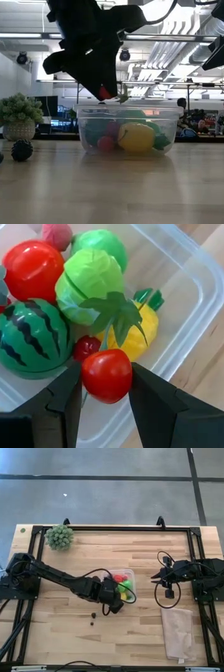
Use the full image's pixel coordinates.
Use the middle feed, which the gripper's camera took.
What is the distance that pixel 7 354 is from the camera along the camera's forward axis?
125mm

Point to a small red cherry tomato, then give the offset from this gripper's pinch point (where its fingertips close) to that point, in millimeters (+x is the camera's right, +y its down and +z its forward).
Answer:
[106, 374], offset (0, -3, -20)

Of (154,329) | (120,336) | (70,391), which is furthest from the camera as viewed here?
(154,329)

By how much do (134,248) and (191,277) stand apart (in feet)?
0.23

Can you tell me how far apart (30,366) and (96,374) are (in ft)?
0.20

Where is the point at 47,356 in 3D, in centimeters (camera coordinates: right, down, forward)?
(-4.3, 1.4, 13.1)

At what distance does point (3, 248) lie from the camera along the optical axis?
0.19 metres

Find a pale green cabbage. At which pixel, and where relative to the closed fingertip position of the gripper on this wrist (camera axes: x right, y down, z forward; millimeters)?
(88, 285), offset (-13, -52, 18)

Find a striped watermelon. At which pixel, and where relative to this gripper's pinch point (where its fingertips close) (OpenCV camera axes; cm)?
(29, 336), offset (-5.1, -2.0, 1.5)

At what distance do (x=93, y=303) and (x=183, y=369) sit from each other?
131 millimetres

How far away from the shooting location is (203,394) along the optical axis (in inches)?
8.42

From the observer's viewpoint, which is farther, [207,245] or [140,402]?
[207,245]

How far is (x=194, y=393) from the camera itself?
212 mm

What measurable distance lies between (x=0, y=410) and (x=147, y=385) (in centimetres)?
15.5

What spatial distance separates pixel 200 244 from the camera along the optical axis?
0.24 metres

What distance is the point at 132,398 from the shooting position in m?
0.10

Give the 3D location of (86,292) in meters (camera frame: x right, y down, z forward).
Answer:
(-0.017, -0.028, 0.129)

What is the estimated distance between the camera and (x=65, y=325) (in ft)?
0.46

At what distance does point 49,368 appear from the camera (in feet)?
0.45
